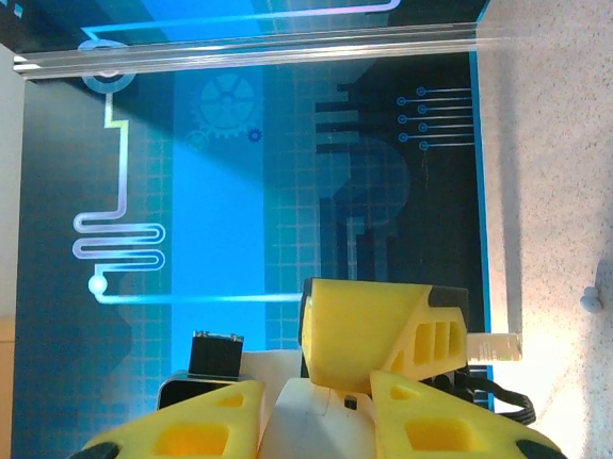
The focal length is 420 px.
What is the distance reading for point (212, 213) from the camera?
2.756 ft

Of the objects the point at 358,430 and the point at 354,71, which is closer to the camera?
the point at 358,430

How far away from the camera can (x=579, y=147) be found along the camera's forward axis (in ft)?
1.407

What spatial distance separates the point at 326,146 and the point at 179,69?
1.158 feet

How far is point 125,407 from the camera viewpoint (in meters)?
0.810

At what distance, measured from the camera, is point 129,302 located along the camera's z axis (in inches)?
32.80

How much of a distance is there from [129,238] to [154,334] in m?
0.203

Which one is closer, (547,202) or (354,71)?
(547,202)

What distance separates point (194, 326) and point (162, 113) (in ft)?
1.465

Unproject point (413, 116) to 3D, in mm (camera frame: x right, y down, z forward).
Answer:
(210, -223, 828)

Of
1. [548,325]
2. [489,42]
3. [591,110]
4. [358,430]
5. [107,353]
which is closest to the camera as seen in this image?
[358,430]

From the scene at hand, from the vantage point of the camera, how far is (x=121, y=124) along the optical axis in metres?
0.884

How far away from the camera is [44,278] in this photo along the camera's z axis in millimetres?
856

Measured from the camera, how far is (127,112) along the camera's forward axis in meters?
0.887

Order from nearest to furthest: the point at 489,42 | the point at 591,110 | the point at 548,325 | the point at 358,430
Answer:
the point at 358,430 → the point at 591,110 → the point at 548,325 → the point at 489,42

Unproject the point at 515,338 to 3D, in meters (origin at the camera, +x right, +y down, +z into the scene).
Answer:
(0.296, 0.154, 0.583)

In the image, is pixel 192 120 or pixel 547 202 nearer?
pixel 547 202

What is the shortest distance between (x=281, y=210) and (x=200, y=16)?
0.396 m

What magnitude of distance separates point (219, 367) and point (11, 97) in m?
1.184

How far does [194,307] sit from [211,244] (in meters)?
0.128

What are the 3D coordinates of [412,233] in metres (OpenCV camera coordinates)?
(0.202, 0.008, 0.799)

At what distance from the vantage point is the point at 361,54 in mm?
843

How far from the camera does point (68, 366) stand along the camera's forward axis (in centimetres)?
83.0
